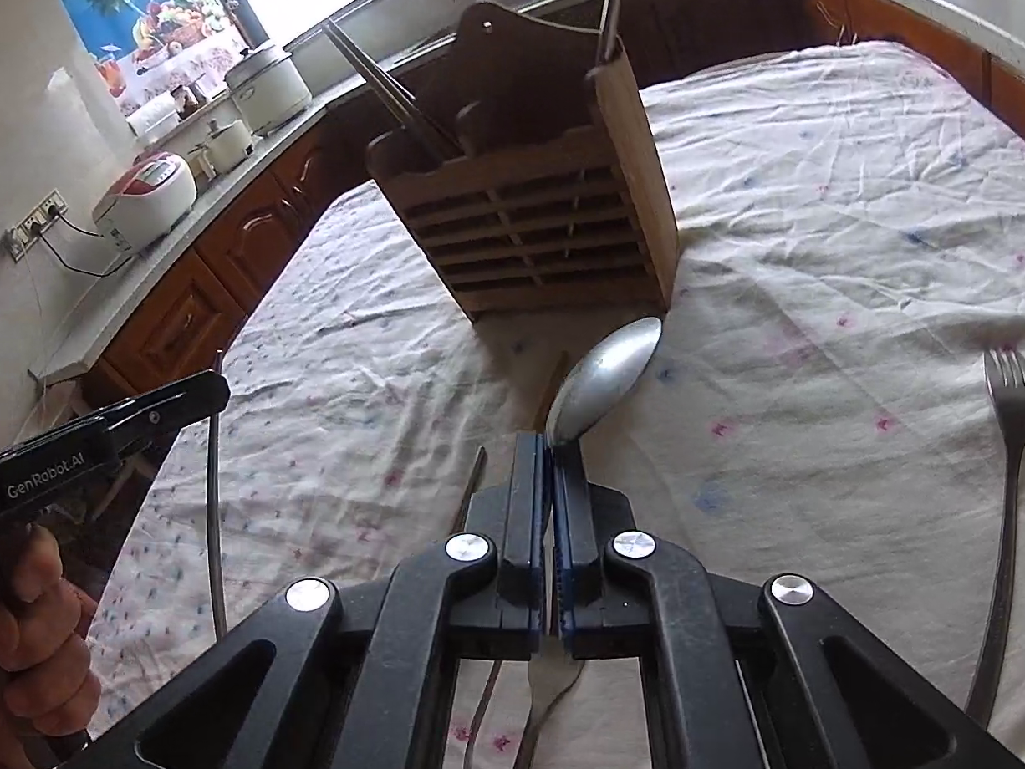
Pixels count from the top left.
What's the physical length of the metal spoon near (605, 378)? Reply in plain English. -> Around 1.4 in, longest side.
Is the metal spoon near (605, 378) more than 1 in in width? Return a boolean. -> false
